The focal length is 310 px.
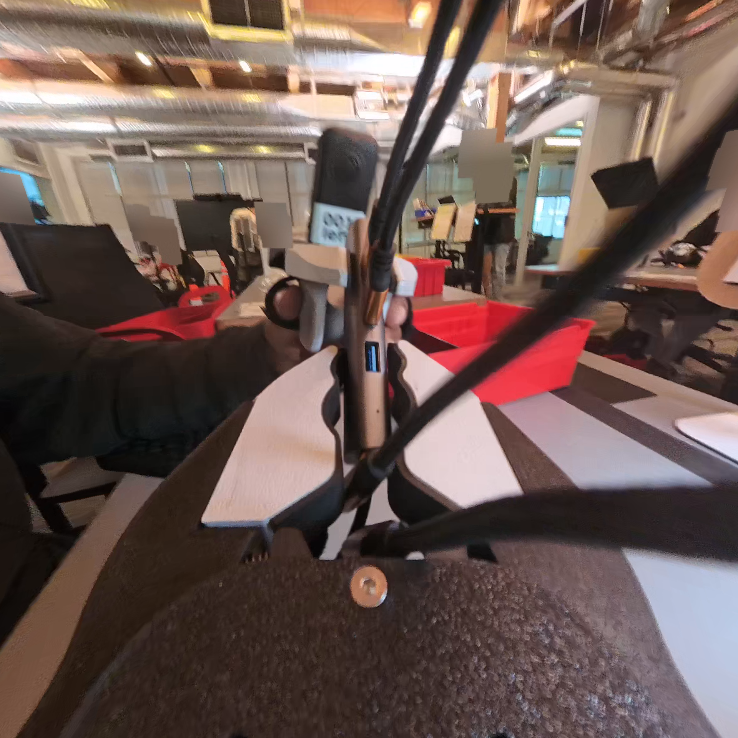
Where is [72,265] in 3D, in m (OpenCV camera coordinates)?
(-0.859, -0.301, 0.897)

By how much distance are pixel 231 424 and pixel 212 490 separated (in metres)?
0.022

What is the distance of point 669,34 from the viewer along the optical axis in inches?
123.32

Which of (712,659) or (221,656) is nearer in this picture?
(221,656)

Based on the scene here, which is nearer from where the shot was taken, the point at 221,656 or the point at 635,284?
the point at 221,656

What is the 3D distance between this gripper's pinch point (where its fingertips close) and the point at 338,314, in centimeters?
4.1

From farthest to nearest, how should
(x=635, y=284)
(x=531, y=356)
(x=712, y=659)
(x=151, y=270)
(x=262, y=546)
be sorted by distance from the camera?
(x=151, y=270)
(x=635, y=284)
(x=531, y=356)
(x=712, y=659)
(x=262, y=546)

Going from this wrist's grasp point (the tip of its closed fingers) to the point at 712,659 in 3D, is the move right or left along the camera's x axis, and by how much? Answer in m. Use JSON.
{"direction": "right", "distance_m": 0.191}

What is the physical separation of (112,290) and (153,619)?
1.246 m

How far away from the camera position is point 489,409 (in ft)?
0.301

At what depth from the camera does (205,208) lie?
4.992m

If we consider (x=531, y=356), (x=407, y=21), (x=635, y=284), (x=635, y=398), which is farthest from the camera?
(x=407, y=21)

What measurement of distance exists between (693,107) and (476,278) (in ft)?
10.282

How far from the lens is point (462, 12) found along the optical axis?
3.950m

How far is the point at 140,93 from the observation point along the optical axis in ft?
13.772

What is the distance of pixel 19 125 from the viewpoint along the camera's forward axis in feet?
14.499

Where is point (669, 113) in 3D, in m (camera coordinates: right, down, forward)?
(3.541, -3.003, 3.645)

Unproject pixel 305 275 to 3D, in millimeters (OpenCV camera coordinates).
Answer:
(-29, -43, 142)

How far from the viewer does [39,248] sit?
0.837 m

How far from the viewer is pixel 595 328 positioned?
3363 millimetres

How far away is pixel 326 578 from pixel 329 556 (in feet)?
0.713

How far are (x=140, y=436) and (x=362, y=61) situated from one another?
4.190 m

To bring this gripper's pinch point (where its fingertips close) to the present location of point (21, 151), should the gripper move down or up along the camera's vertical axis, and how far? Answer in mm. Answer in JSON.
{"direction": "up", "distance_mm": 3484}

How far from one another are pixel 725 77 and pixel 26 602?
595.2 centimetres

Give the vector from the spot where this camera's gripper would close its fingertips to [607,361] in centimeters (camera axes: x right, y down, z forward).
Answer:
(43.9, -0.5, 42.5)

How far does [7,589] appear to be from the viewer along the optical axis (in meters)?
0.212

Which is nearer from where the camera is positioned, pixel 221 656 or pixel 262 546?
pixel 221 656
